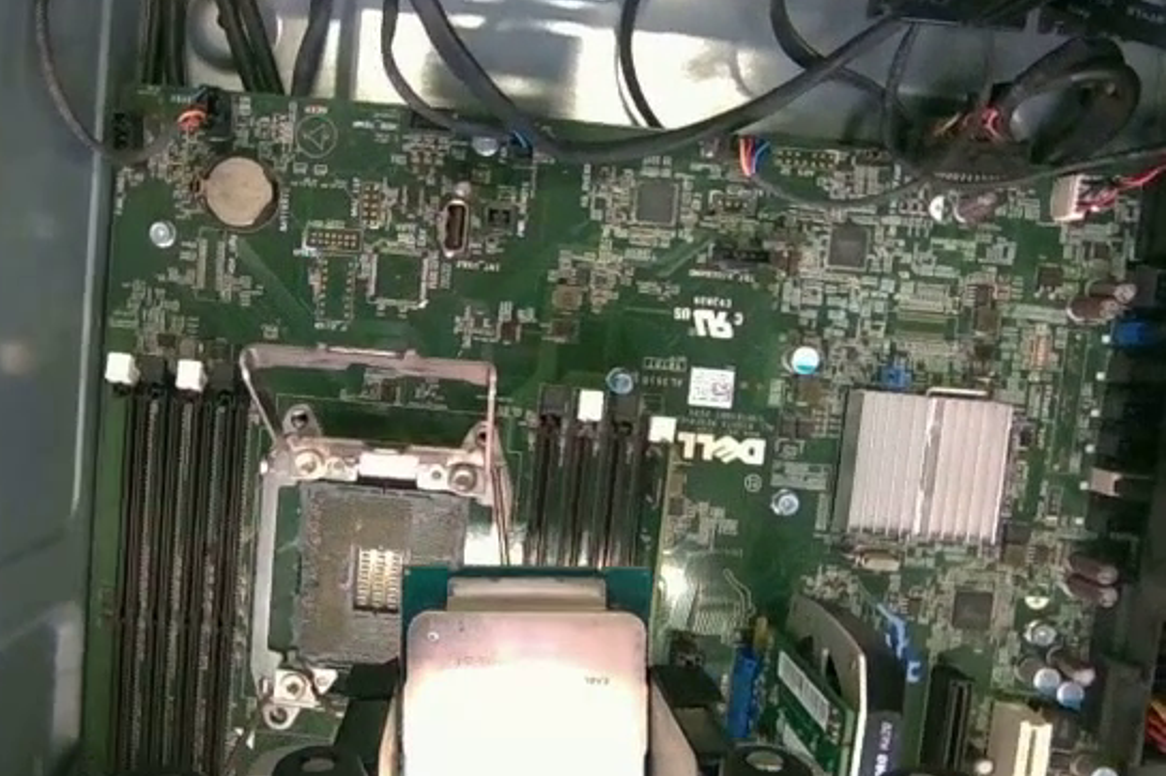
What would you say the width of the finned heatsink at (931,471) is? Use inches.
approximately 1.8 in
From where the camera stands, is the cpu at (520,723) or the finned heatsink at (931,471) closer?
the cpu
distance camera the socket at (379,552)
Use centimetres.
approximately 25.9 cm
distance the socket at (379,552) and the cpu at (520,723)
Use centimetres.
approximately 12.2 cm
